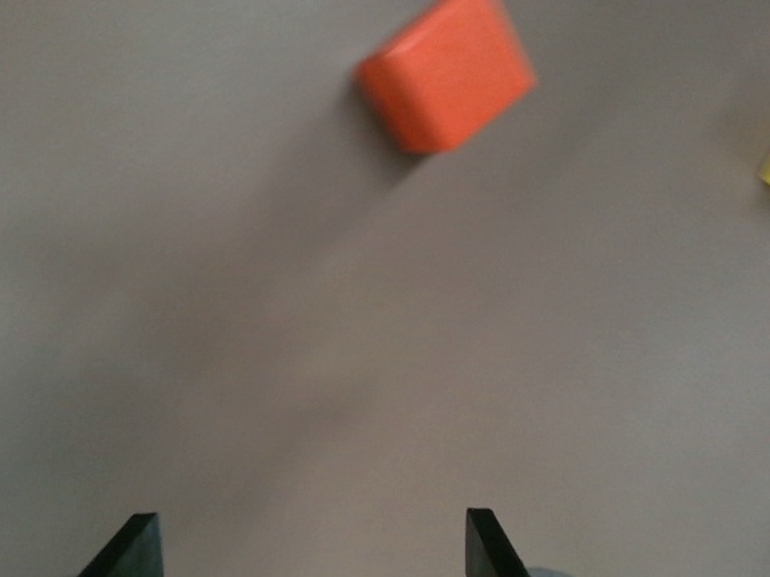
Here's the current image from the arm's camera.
For alignment with the orange block at pixel x=448, y=72, what lateral step should the arm take?
A) left: 0.051 m
B) right: 0.051 m
-> B
Measure how far the orange block at pixel x=448, y=72 sits above or below the gripper's centerline in the wrist view.
A) up: 0.162 m
B) down: 0.162 m
-> A
How far is it, along the gripper's heading, from the fingertips to the orange block at pixel x=448, y=72?
A) 0.125 m
B) 0.062 m
-> B
